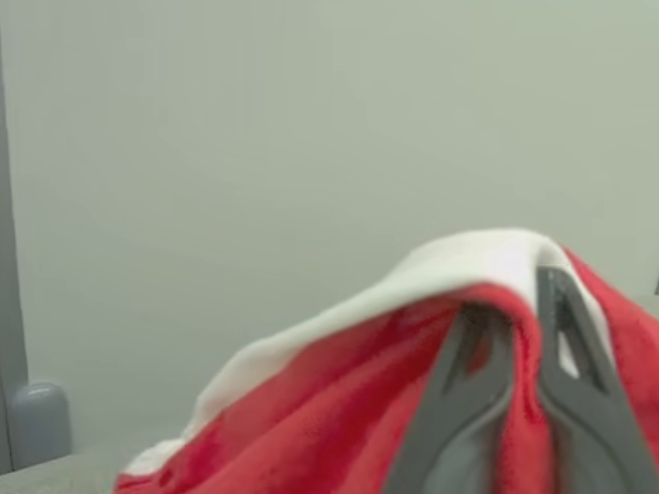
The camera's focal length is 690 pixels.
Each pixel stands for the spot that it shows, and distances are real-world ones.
Q: distance between the point at x=404, y=106 and the point at x=7, y=211? Roughly is fine.
Answer:
About 14 in, straight-line.
From the point at x=342, y=89, how far is the point at x=328, y=292? Roughly is fine.
Answer:
Somewhere around 8 in.
Which one is closer to the lens, the point at x=328, y=292 or the point at x=7, y=211, in this image?
Answer:
The nearer one is the point at x=7, y=211.
How far away from the viewer does the point at x=342, y=89 sit? Roughly is fine.
Answer:
Estimated at 26 in.
